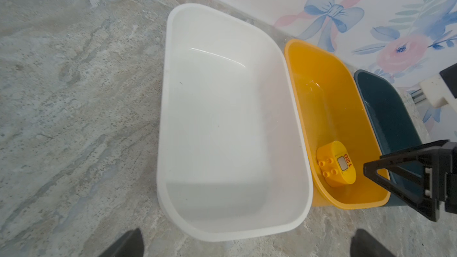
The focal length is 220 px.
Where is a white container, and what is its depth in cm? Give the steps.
Pixel: (235, 190)
Endpoints: (234, 18), (234, 239)
Span in pixels = 239 - 18 = 221 px
Physical span ≈ 24.2 cm
Depth = focal length · physical span / span in pixels = 220 · 24.2 / 221 = 24.1 cm
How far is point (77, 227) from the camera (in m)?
0.179
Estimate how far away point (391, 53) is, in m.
0.591
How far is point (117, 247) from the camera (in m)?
0.080
